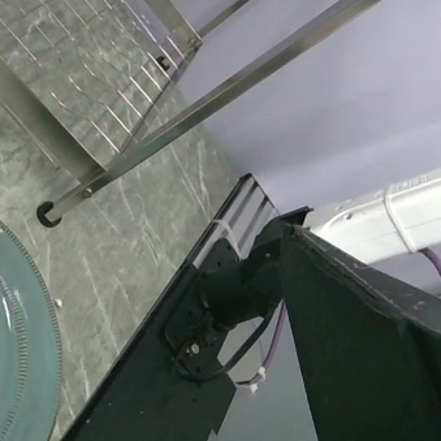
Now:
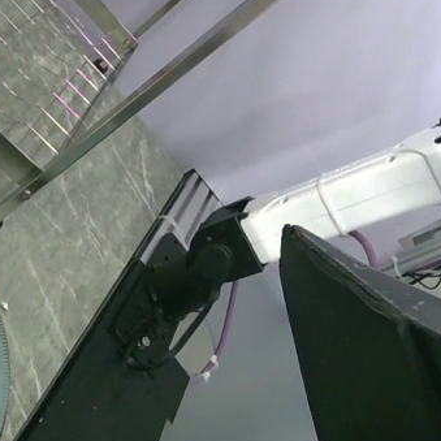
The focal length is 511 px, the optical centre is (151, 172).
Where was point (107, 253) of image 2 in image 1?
[160, 255]
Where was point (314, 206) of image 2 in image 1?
[381, 223]
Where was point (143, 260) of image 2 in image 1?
[196, 265]
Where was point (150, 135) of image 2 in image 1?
[208, 137]
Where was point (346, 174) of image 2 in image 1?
[421, 194]
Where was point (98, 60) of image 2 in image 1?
[161, 57]
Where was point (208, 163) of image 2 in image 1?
[265, 165]
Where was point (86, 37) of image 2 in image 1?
[151, 33]
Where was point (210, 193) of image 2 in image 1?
[265, 198]
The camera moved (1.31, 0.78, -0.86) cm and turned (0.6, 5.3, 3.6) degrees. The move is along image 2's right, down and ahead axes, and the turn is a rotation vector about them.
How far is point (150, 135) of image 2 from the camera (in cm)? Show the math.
In image 1: (208, 137)
Lens distortion: small
With the camera's turn undone = (208, 137) rotated by (-0.6, -5.3, -3.6) degrees = (158, 141)
Disparity in x = 158 − 150 = 8 px, too small to triangulate
Estimated depth ≈ 78.9 cm
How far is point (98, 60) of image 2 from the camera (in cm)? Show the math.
In image 1: (161, 57)
Lens distortion: small
With the camera's turn undone = (161, 57) rotated by (-0.6, -5.3, -3.6) degrees = (107, 63)
Disparity in x = 107 − 98 = 9 px, too small to triangulate
Estimated depth ≈ 75.7 cm
